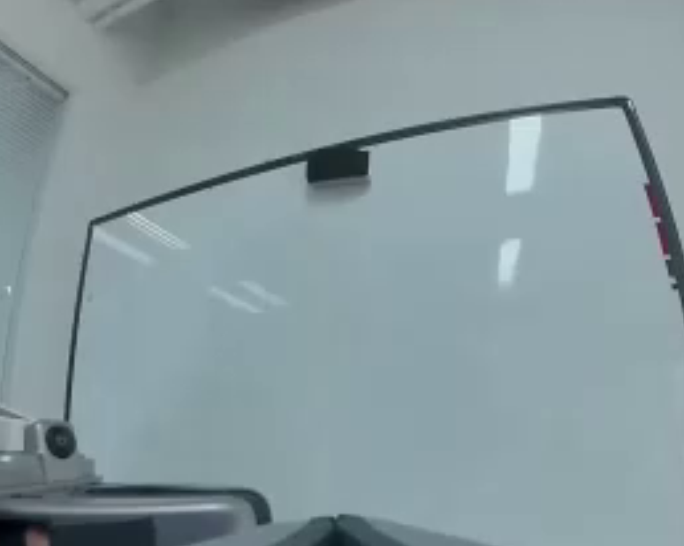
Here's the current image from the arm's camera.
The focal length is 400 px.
**Question:** Depth estimate for the whiteboard seen at column 383, row 337, please. Use centimeters.
**Answer:** 60.0 centimeters

**Question:** How much distance separates the camera from the surface at column 441, row 25 (centimeters)?
**Answer:** 122.1 centimeters

**Question:** What distance is the surface at column 417, row 14 from the camera at (centimeters)?
**Answer:** 127.0 centimeters

**Question:** What's the range from the camera to the surface at column 64, row 165 (centimeters)?
**Answer:** 126.6 centimeters

**Question:** Depth to the surface at column 285, row 428, please. Use centimeters.
**Answer:** 60.2 centimeters

**Question:** Does the camera see the surface at column 589, row 192 at a greater distance than the surface at column 587, row 467? Answer yes or no.
**Answer:** Yes

**Question:** Find the distance between the whiteboard seen at column 383, row 337 and the surface at column 441, row 25. Use centimeters.
**Answer:** 114.3 centimeters

**Question:** Checking: how far is the surface at column 340, row 351 from my camera right now (centimeters)?
**Answer:** 61.6 centimeters

